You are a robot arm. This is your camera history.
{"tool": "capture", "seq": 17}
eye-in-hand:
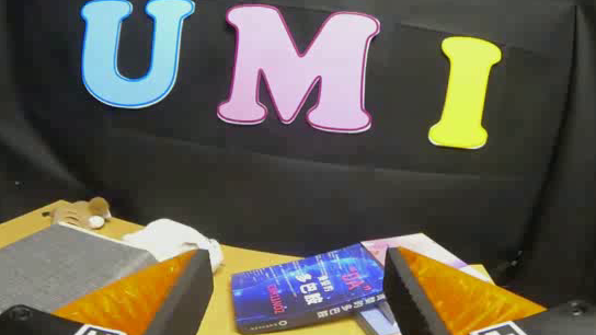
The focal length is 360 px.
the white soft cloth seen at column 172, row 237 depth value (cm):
64.1
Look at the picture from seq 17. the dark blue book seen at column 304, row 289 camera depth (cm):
58.8
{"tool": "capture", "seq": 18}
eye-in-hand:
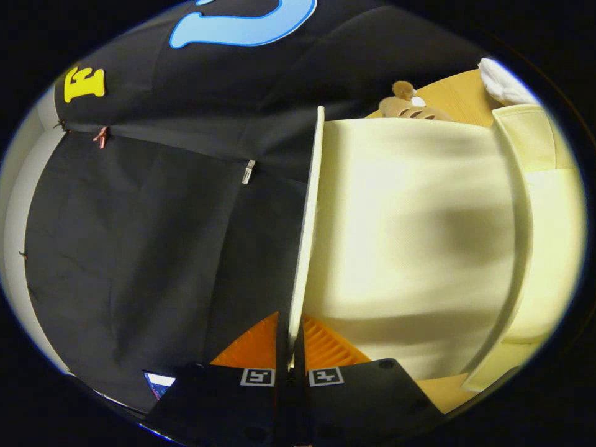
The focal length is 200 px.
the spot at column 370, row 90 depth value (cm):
44.0
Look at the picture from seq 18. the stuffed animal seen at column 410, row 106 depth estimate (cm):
33.6
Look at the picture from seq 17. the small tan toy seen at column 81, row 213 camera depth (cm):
82.8
